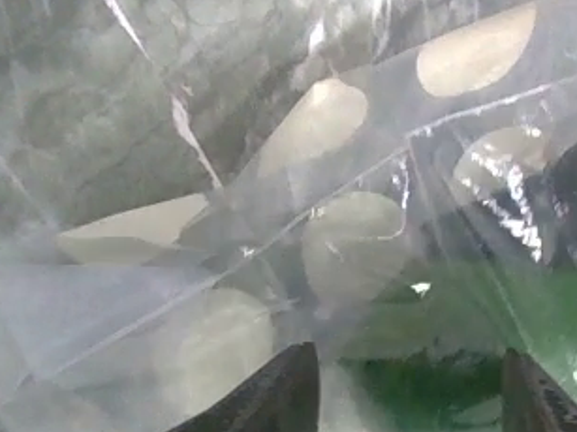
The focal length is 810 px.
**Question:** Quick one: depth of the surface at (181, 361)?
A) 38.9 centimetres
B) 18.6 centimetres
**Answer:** B)

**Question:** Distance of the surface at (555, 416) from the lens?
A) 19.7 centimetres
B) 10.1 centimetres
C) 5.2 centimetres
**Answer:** B)

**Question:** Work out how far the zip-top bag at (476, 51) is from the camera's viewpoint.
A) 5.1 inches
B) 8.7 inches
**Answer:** B)

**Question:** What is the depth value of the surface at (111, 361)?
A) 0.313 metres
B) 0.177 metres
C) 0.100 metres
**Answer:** B)

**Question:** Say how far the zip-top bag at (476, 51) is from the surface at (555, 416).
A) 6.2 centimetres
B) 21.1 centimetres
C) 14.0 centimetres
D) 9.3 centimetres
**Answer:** C)

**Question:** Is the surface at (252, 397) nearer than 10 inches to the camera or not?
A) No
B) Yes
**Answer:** B)

